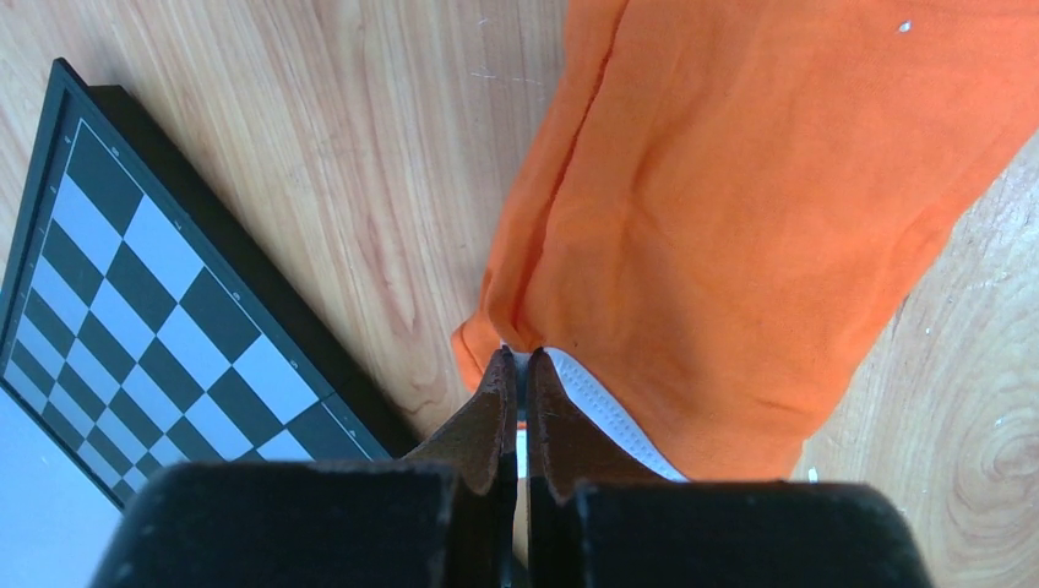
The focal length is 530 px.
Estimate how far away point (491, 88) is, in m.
0.15
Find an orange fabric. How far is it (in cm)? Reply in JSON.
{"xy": [777, 137], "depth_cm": 11.6}
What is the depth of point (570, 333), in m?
0.15
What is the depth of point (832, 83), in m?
0.11
